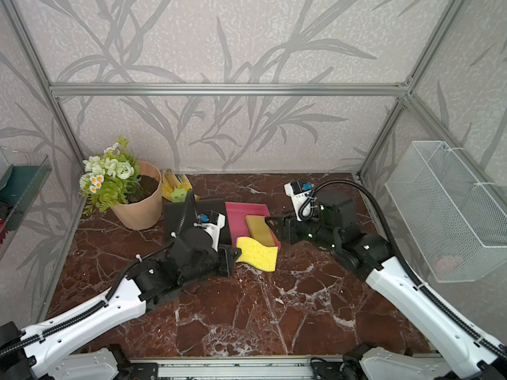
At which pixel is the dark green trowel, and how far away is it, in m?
(20, 181), 0.760 m
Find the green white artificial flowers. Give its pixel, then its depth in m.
(107, 177), 0.813 m
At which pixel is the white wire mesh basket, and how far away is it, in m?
(468, 240), 0.619 m
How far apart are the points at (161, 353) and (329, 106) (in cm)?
97.6
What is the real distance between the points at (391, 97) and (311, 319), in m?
0.79
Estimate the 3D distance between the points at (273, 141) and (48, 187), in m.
0.85
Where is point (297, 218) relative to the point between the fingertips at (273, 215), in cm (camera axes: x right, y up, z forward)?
3.5, -0.1, -9.9
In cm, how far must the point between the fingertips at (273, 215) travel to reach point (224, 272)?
21.5
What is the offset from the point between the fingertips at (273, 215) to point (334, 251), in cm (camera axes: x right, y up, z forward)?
7.7, -5.6, -20.0
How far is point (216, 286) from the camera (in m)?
0.92
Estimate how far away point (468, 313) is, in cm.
77.1
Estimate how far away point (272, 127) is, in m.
1.10
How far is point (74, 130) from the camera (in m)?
1.09
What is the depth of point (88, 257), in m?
0.98
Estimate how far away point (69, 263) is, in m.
0.97
